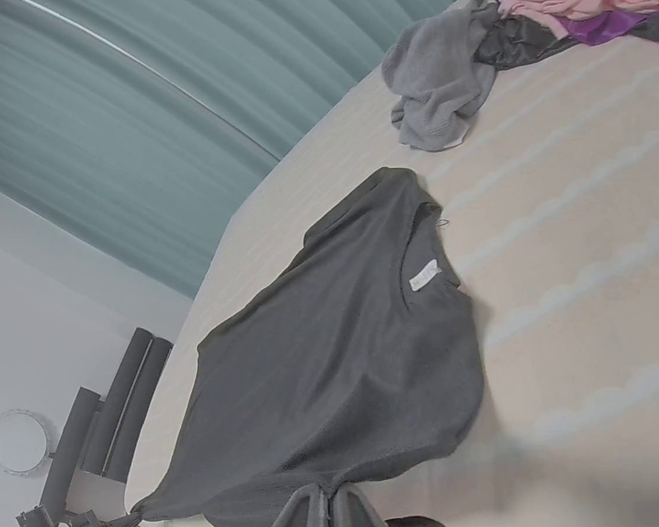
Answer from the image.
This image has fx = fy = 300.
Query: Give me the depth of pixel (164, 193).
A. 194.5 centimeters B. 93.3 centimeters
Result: A.
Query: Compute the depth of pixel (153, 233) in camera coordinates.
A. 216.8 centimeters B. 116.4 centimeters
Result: A.
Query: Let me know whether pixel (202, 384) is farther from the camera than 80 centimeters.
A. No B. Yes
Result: A.
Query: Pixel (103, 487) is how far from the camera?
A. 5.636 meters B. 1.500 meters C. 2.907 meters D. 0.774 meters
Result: B.
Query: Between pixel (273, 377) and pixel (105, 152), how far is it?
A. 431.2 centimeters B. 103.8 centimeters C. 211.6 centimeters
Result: C.
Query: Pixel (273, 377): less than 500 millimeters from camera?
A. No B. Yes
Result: B.
